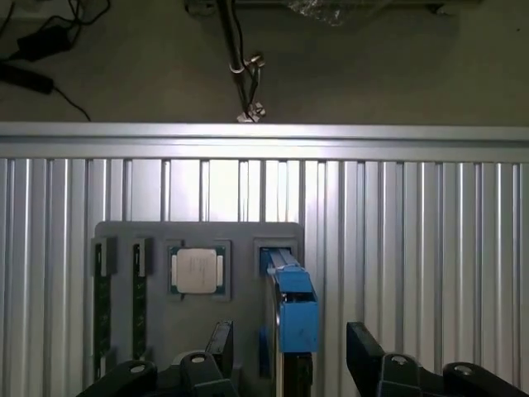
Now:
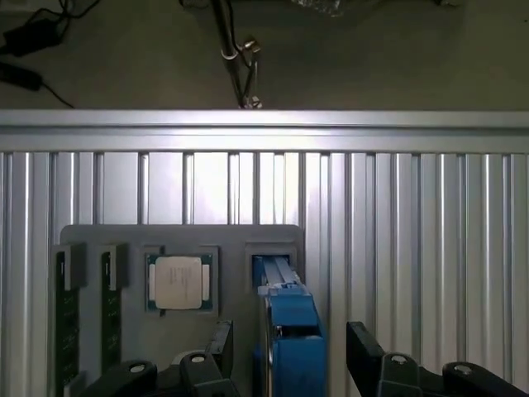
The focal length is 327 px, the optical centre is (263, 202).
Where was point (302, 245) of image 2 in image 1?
[301, 240]
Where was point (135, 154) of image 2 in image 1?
[159, 161]
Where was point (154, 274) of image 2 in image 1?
[175, 263]
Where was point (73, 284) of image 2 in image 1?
[108, 271]
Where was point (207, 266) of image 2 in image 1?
[220, 257]
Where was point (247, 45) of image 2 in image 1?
[253, 60]
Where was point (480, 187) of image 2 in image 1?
[455, 191]
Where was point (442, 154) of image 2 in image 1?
[423, 162]
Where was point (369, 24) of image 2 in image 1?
[368, 32]
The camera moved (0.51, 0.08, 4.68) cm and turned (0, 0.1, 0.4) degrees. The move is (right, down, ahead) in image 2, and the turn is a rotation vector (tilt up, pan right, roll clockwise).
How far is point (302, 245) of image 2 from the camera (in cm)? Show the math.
In image 1: (301, 240)
Lens distortion: small
Corrected for the turn = (301, 240) rotated by (0, -0.1, -0.4) degrees = (301, 240)
Disparity in y = 240 − 245 = -5 px, too small to triangulate
Depth ≈ 27.7 cm
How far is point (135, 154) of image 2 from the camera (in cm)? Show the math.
In image 1: (159, 161)
Lens distortion: small
Corrected for the turn = (159, 161) rotated by (0, -0.1, -0.4) degrees = (158, 162)
Disparity in x = 158 − 135 = 23 px
Pixels from centre = 158 − 263 = -105 px
Depth = (focal length × move right − pixels from centre × move ahead) ÷ disparity = (327 × 0.51 − (-105) × 4.68) ÷ 23 = (166.77 − (-491.4)) ÷ 23 = 658.17 ÷ 23 = 28.6 cm
